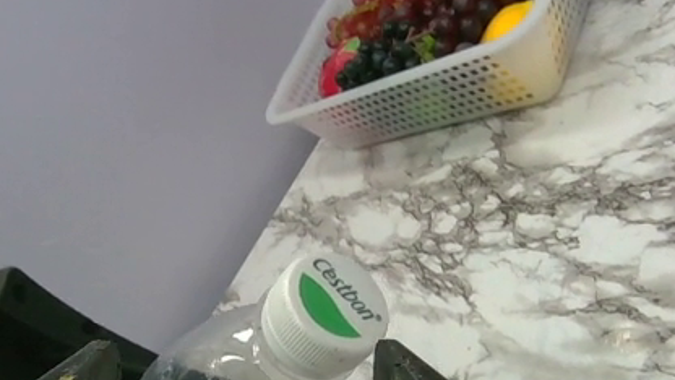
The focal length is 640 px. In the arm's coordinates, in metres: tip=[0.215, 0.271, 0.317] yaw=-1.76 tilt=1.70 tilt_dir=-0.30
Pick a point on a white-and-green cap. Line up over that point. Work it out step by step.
White-and-green cap: pixel (325, 312)
Spot straight below the gripper: below the picture
Gap right in the picture ~ 0.014 m
Gap up in the picture ~ 0.017 m
Picture right, in the arm's axes = (cos(yaw), sin(yaw)) = (cos(-1.76), sin(-1.76)) = (-0.188, -0.982)
Picture up, in the arm's axes = (-sin(yaw), cos(yaw)) = (0.982, -0.188)
Move = gap right * picture right + gap up * picture up = 0.014 * (-0.188, -0.982) + 0.017 * (0.982, -0.188) = (0.014, -0.017) m
New position = tip + move = (0.215, 0.271) + (0.014, -0.017) = (0.229, 0.254) m
Length of the move = sqrt(0.014**2 + (-0.017)**2) = 0.022 m
Lined up before the move (within 0.02 m)? 0.022 >= 0.02, so no
